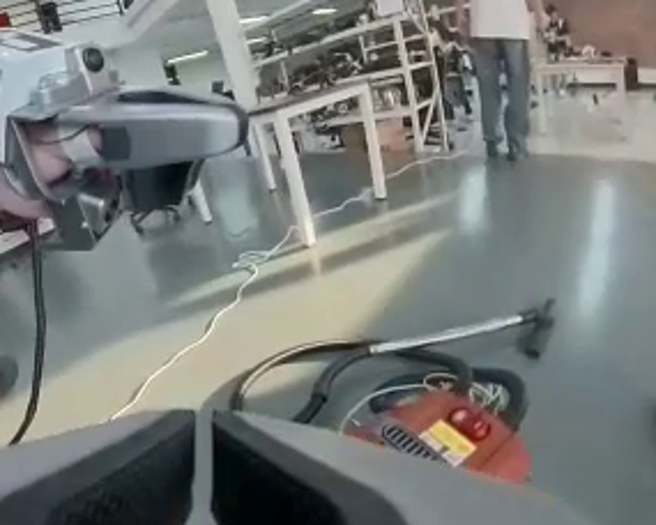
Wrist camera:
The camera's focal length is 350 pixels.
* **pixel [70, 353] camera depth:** 120.2 cm
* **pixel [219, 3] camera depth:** 312.8 cm
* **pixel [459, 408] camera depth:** 44.8 cm
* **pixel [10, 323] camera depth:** 145.7 cm
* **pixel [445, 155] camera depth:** 274.2 cm
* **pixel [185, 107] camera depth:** 16.1 cm
